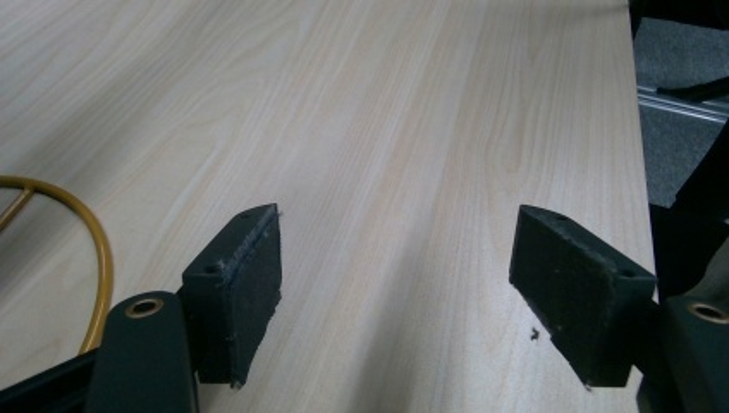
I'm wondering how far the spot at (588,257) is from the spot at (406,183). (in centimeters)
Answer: 12.2 centimeters
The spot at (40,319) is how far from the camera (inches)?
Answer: 6.0 inches
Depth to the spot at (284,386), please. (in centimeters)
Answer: 14.0 centimeters
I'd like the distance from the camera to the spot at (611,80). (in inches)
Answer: 9.5 inches
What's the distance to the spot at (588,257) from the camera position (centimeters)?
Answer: 7.4 centimeters
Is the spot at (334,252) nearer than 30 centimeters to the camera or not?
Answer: Yes
